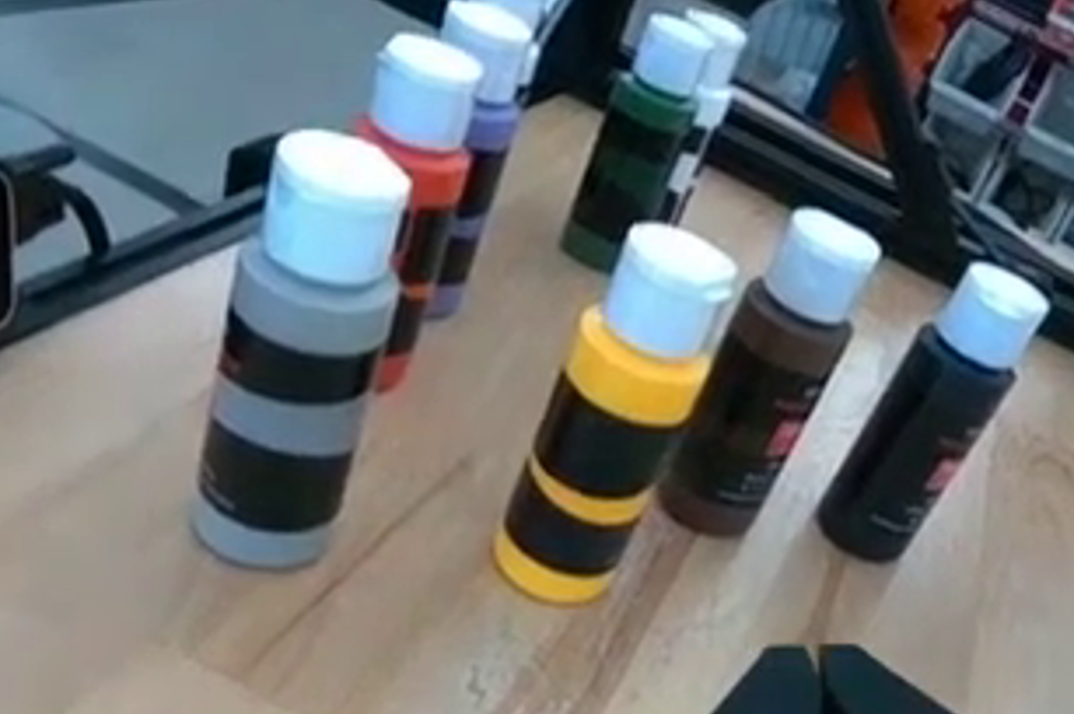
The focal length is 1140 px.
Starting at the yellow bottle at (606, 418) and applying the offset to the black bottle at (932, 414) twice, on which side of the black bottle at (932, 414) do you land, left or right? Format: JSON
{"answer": "right"}
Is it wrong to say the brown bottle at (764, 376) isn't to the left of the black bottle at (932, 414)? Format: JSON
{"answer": "yes"}
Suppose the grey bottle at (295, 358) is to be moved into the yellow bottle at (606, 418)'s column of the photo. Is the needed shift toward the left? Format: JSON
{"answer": "no"}
